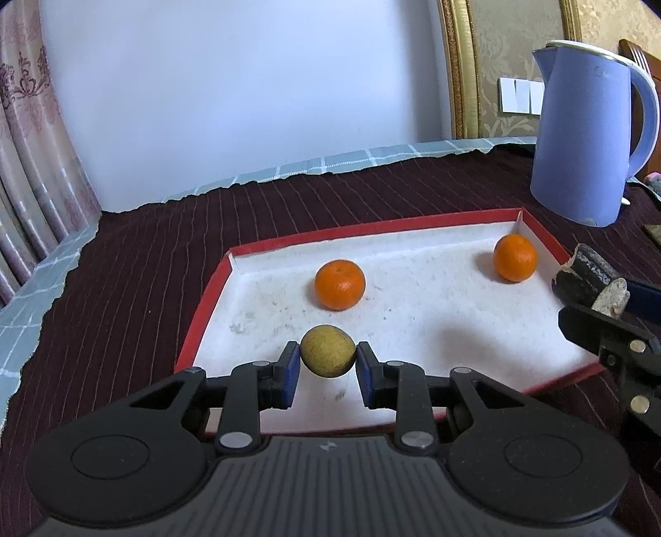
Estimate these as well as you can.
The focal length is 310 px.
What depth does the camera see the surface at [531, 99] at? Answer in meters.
0.556 meters
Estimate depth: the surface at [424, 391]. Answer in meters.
0.083 meters
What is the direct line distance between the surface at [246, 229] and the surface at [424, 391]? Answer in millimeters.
363 millimeters
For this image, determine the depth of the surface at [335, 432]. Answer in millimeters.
151 millimeters
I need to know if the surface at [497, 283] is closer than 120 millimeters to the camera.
No
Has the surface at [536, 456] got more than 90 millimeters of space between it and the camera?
No
